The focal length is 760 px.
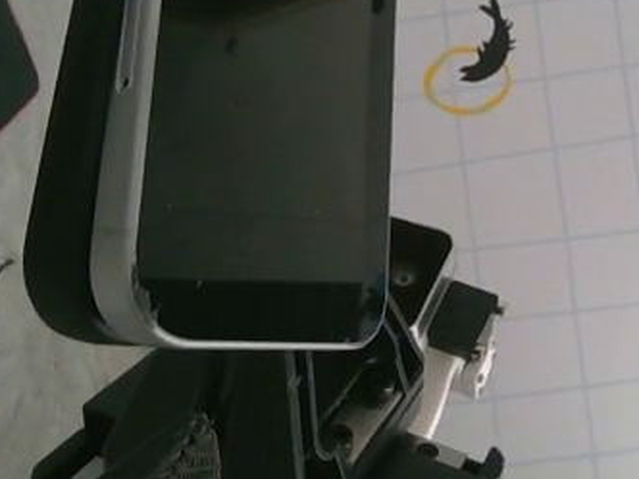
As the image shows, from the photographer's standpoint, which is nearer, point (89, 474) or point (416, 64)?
point (89, 474)

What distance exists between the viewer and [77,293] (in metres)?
0.108

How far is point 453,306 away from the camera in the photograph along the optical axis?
0.244 m

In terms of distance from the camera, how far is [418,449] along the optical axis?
0.193 metres

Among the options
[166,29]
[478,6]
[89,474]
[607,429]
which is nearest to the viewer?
[166,29]

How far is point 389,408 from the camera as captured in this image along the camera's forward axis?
184mm

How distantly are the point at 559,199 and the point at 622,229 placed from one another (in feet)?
0.209

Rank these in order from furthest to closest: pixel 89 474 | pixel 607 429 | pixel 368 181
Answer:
1. pixel 607 429
2. pixel 89 474
3. pixel 368 181

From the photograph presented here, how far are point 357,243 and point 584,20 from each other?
60.5 centimetres

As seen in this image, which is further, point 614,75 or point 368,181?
point 614,75

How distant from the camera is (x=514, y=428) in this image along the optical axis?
26.08 inches

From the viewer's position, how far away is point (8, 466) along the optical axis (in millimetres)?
469

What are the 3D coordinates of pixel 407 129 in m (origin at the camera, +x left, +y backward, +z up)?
(-0.082, -0.696, 0.102)

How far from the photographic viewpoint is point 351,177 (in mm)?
150

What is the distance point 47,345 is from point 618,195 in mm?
476

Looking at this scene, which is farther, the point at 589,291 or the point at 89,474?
the point at 589,291

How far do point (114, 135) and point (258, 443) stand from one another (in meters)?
0.071

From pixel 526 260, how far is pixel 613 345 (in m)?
0.108

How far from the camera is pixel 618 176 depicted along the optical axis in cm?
65.6

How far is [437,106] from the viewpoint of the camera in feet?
2.269

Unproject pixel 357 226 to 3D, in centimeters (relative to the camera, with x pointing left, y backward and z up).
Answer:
(-0.8, -15.3, 0.3)

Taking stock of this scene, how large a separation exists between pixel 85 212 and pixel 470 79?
62.1 centimetres

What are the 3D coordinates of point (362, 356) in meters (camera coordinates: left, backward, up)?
(-0.011, -0.185, -0.028)
